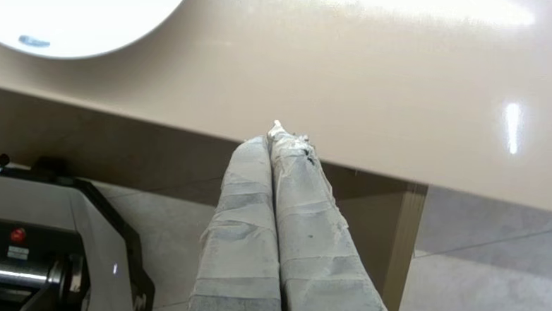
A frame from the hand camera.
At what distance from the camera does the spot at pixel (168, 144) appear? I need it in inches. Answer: That's 46.3 inches.
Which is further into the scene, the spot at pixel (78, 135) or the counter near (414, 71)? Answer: The more distant is the spot at pixel (78, 135).
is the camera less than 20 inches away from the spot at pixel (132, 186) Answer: No
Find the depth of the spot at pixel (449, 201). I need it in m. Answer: Depth: 1.332 meters.
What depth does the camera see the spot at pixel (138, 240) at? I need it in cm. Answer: The camera is 111.8 centimeters from the spot at pixel (138, 240).
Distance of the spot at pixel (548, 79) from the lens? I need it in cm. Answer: It's roughly 27.2 centimeters from the lens.
